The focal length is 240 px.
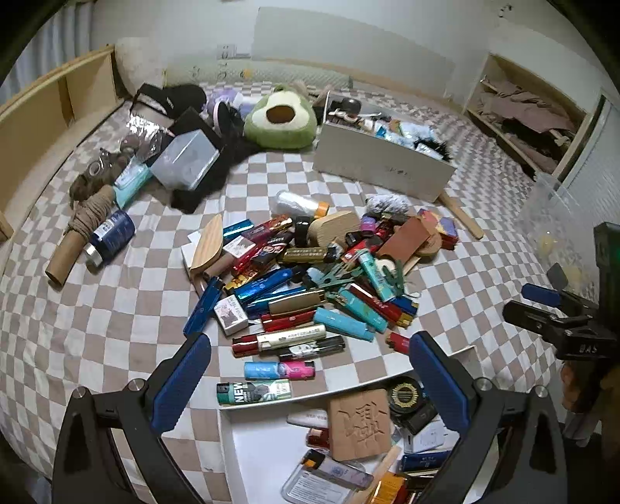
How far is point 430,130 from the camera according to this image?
19.54 inches

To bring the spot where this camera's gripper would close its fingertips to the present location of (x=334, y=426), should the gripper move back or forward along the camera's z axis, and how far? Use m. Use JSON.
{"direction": "forward", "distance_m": 0.062}

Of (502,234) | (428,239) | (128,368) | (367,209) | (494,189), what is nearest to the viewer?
(128,368)

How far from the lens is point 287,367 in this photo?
24.5cm

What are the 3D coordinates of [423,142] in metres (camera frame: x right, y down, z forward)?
(0.276, -0.295, 0.465)

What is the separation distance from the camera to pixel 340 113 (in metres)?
0.524

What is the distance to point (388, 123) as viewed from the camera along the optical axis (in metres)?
0.502

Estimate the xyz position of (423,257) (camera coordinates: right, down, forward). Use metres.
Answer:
(0.203, -0.015, 0.384)

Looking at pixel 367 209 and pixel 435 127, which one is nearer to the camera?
pixel 367 209

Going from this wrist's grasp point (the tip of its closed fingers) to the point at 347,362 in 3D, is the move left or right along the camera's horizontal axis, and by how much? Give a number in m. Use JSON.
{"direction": "right", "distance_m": 0.048}

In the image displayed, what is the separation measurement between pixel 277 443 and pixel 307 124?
1.830ft

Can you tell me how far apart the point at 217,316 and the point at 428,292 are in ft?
1.022

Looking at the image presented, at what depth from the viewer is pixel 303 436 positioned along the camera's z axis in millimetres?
205

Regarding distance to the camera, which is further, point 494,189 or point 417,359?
point 494,189

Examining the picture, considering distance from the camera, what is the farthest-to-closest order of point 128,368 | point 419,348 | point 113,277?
point 113,277 > point 128,368 > point 419,348

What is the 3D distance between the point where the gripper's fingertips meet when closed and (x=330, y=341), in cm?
15.3

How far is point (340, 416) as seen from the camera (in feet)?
0.655

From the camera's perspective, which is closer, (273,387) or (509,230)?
(273,387)

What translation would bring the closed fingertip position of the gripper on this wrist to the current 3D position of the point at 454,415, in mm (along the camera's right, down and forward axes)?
(52, 18, -70)

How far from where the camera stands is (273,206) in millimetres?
369

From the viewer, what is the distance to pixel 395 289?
0.316m

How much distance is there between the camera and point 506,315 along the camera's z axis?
0.463ft

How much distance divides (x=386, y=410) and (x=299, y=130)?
517mm

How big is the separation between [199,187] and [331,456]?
0.429 metres

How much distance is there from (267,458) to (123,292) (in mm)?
276

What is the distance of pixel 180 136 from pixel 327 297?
1.266ft

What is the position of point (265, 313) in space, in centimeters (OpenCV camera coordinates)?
(-5.3, 5.8, 28.8)
